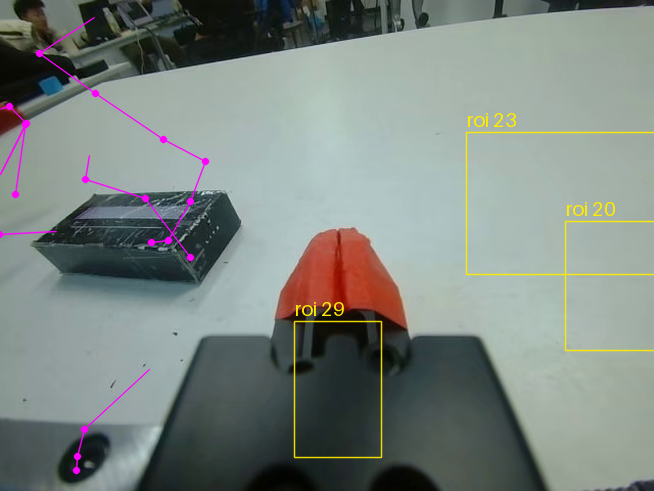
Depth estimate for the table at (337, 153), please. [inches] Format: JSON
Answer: {"estimate_in": 9.6}
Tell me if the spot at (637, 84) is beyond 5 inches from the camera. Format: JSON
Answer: {"estimate": true}
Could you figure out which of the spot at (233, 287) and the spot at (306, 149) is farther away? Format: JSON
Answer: {"estimate": "spot at (306, 149)"}
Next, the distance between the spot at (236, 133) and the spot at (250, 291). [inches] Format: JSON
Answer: {"estimate_in": 8.9}
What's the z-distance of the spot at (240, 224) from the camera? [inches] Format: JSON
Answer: {"estimate_in": 7.8}
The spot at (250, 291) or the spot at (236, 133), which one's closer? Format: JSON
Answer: {"estimate": "spot at (250, 291)"}
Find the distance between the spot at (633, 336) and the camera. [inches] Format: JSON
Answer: {"estimate_in": 4.1}
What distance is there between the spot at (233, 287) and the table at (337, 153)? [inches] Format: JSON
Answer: {"estimate_in": 5.6}
